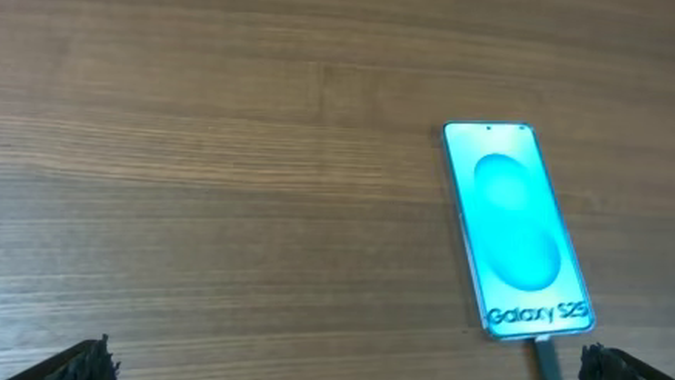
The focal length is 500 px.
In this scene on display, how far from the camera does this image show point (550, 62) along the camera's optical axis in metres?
0.402

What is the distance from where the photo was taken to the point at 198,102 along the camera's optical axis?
323 millimetres

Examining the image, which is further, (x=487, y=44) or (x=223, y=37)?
(x=487, y=44)

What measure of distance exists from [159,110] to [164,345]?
5.66 inches

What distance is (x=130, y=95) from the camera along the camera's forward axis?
317 millimetres

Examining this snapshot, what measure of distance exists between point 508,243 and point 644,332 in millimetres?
103

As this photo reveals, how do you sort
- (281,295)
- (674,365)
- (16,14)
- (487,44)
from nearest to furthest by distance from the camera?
(281,295), (674,365), (16,14), (487,44)

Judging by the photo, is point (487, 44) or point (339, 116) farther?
point (487, 44)

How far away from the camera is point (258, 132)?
321mm

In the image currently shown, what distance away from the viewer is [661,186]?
1.186ft

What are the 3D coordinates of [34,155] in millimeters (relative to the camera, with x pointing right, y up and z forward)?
(-170, 20, 287)

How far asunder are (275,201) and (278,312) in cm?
6.7

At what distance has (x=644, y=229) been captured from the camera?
34.0cm

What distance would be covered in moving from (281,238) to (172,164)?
0.079 metres

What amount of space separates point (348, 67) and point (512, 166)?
134mm

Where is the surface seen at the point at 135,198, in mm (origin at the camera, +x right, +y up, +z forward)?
(-113, -5, 285)

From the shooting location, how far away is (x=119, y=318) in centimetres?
25.4

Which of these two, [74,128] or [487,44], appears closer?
[74,128]

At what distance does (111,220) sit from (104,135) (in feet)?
0.184

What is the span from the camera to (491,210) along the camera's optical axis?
0.315 m

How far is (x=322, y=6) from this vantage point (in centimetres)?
38.4

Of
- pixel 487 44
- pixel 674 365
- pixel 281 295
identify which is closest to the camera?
pixel 281 295

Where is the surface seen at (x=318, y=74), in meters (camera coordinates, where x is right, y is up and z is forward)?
(-0.013, 0.081, 0.352)
